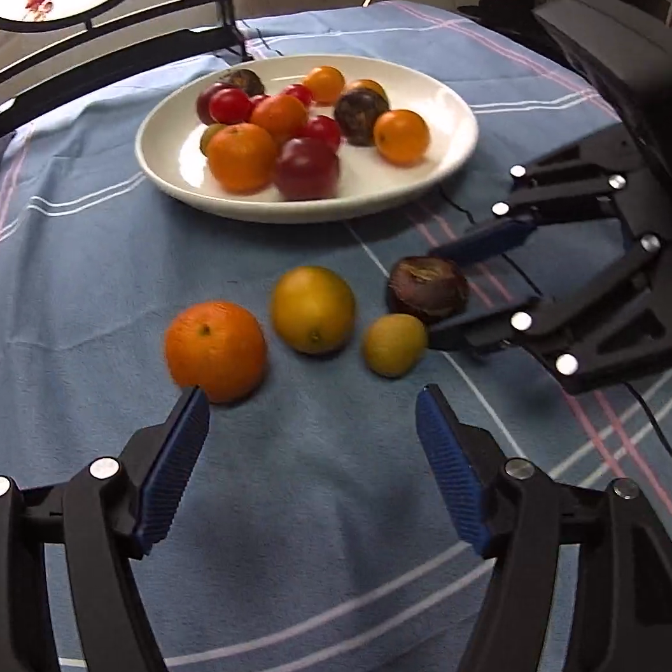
### Would pushing the yellow-green fruit seen at [396, 338] to the left, as seen from the camera, move it toward the orange citrus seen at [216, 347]?
yes

### Swiping on a touchscreen showing this image from the yellow-green fruit seen at [396, 338] straight over to the red tomato seen at [230, 106], would the swipe go left or right?
left

### In a depth map coloured red for near and blue for far, would the red tomato seen at [230, 106] be redder than the orange citrus?
no

